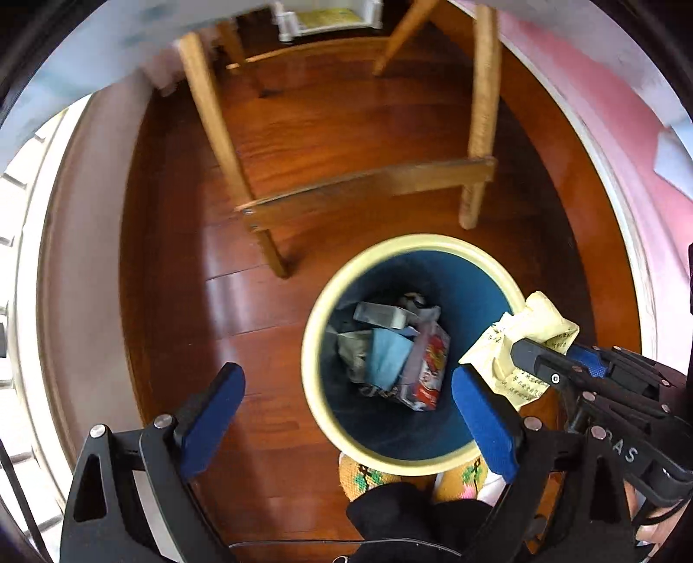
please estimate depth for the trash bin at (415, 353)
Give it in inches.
15.2
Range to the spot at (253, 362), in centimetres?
47.5
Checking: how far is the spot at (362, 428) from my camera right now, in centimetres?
29.1
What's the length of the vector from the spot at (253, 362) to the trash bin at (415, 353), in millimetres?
298
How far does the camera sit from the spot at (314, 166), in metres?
0.523
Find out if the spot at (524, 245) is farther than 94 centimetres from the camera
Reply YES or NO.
NO.
